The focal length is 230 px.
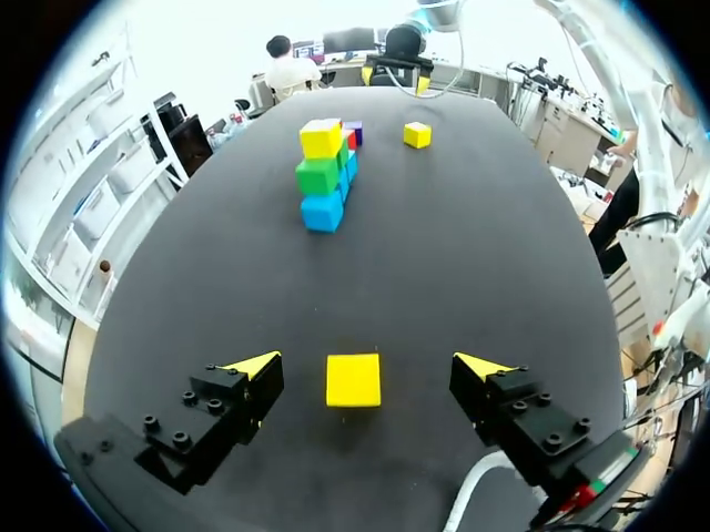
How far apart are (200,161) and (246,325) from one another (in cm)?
189.1

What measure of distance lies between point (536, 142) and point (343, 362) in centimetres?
237.7

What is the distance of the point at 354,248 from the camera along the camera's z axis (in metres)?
0.21

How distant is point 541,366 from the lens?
13.7 centimetres

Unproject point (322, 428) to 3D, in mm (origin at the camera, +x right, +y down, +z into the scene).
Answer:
(-29, 105, 128)

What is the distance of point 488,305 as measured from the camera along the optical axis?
6.78 inches

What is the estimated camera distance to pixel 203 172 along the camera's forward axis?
345 millimetres

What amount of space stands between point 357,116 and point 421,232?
0.35 meters

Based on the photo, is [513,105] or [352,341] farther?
[513,105]

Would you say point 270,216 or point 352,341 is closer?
point 352,341

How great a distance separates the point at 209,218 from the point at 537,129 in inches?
100.80

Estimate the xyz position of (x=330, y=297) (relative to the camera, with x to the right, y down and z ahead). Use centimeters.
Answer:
(-2.9, 2.1, 18.4)

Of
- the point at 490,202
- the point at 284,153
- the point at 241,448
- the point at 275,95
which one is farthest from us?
the point at 275,95

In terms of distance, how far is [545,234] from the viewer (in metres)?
0.21

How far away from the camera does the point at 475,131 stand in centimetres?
36.8

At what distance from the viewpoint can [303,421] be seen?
131 mm

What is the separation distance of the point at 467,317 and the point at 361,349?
8.6cm

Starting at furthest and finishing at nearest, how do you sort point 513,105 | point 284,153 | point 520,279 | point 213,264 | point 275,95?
point 513,105 > point 275,95 > point 284,153 > point 213,264 > point 520,279

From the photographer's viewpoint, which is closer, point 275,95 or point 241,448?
point 241,448

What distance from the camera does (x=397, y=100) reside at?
18.95 inches

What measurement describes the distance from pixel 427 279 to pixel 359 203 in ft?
0.38

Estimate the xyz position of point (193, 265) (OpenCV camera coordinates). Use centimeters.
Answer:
(-19.5, -0.6, 21.3)

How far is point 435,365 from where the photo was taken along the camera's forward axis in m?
0.15
